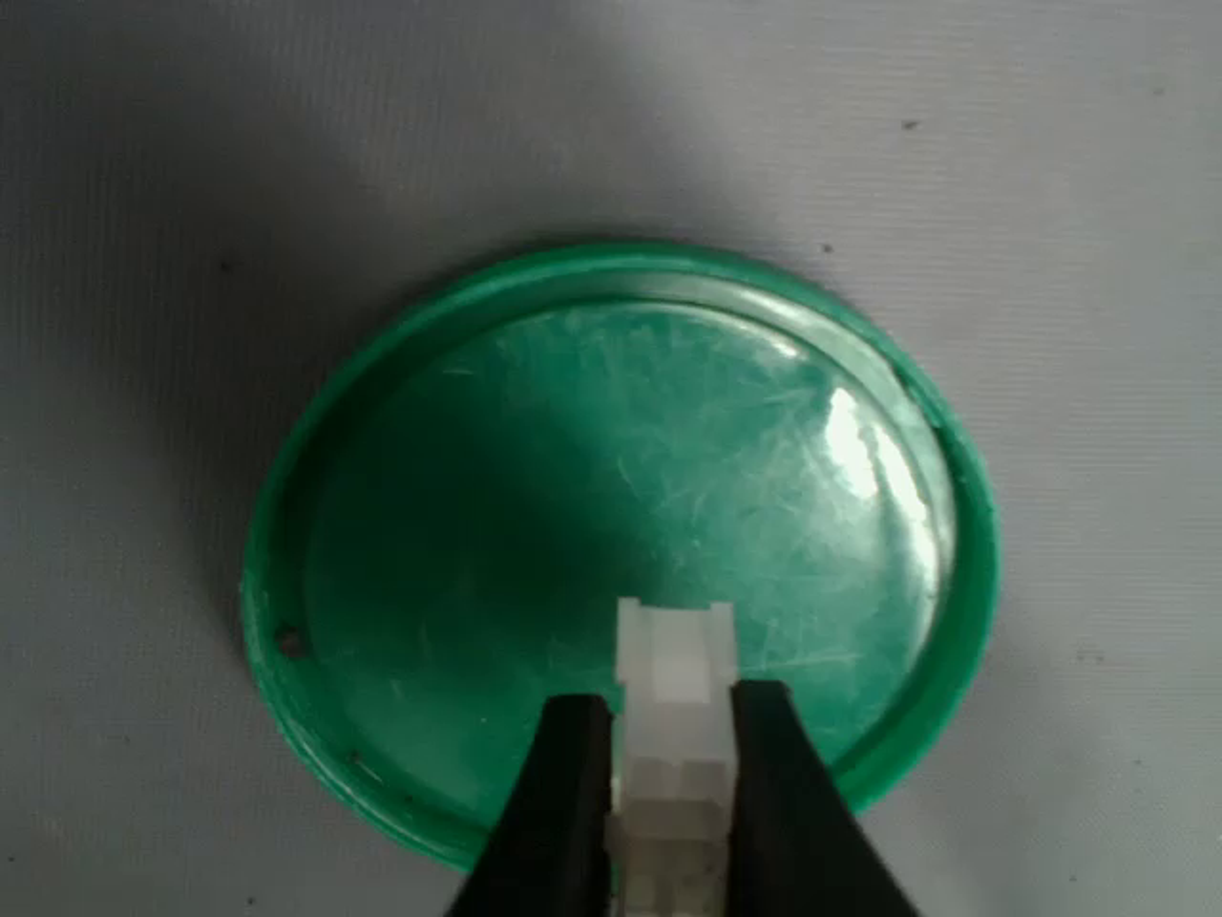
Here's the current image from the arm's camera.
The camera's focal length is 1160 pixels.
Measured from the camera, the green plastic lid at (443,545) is 131 mm away.
